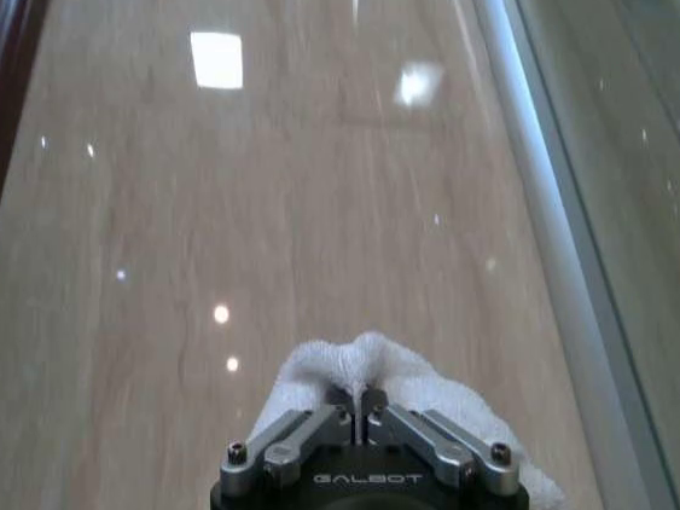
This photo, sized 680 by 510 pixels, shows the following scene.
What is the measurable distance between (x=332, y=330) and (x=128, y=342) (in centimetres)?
16.8

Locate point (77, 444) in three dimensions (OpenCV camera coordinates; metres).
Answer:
(-0.193, 0.105, 0.282)

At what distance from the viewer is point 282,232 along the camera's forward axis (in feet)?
1.221

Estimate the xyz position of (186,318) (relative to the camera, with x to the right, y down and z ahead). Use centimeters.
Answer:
(-12.9, 4.0, 32.8)

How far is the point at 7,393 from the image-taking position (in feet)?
0.932

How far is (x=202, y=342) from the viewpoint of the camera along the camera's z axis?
323 millimetres

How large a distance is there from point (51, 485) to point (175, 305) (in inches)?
5.00

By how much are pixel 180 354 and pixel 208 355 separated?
2.2 cm

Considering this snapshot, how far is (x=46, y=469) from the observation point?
0.273 meters

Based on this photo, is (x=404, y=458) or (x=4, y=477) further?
(x=4, y=477)

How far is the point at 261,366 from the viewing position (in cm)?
32.4

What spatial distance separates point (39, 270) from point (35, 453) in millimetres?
112

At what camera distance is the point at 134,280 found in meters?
0.331

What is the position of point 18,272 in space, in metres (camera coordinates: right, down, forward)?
(-0.263, 0.011, 0.316)

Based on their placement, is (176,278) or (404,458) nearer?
(404,458)

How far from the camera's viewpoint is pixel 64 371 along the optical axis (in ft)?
0.971

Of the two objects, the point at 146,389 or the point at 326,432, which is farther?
the point at 146,389

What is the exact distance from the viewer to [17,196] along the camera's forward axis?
33.9 cm

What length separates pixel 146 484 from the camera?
0.279 m

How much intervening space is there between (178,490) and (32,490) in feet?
0.325

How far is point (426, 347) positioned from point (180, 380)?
0.695 feet
